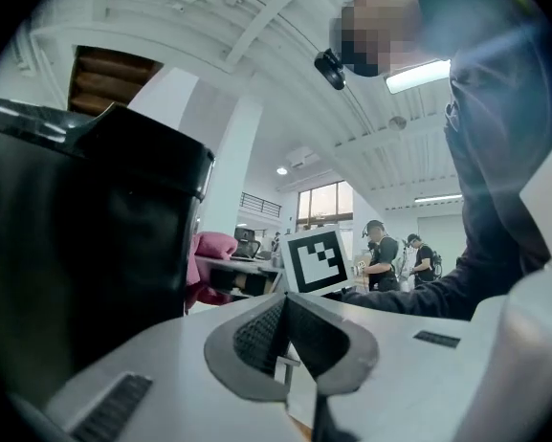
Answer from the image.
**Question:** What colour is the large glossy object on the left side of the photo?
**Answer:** It is black.

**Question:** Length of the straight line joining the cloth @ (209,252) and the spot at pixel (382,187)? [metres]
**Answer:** 4.05 metres

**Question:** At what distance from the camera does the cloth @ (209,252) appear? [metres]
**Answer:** 0.17 metres

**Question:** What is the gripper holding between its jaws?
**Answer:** The gripper doesn't appear to be holding anything.

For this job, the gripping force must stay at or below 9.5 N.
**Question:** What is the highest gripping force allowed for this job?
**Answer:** The highest gripping force allowed is 9.5 N.

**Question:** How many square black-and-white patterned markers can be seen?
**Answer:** There is one square patterned marker.

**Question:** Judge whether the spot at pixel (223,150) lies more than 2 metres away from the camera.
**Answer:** No

